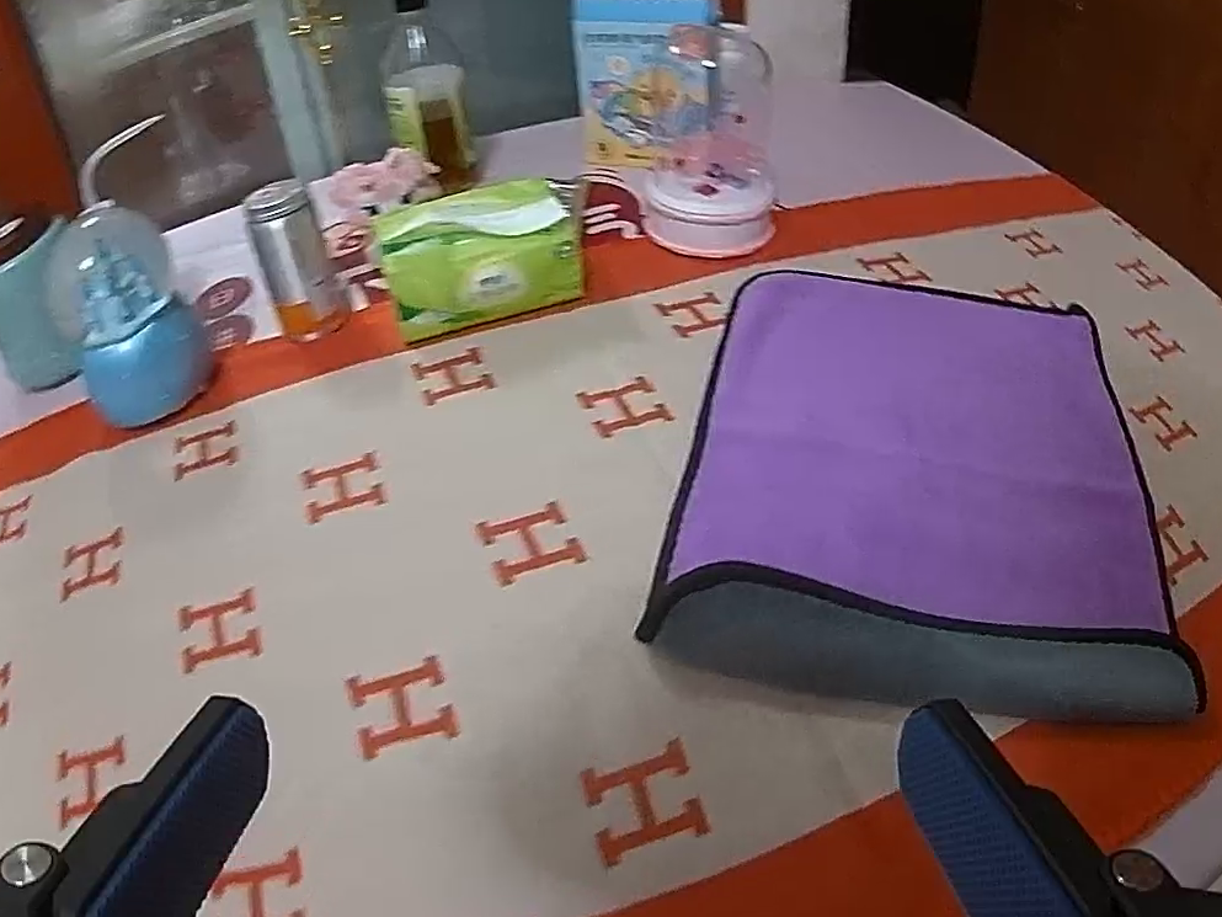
- with the green tissue pack as reference, is the purple towel at <924, 464> up or down in the image
- Down.
- Quick check: is the green tissue pack narrow enough for fingers that open to 0.05 meters? Write 1 for yes and 0 for no.
- 0
- To put the green tissue pack where the purple towel at <924, 464> is, should it go right or left in the photo?
- Right.
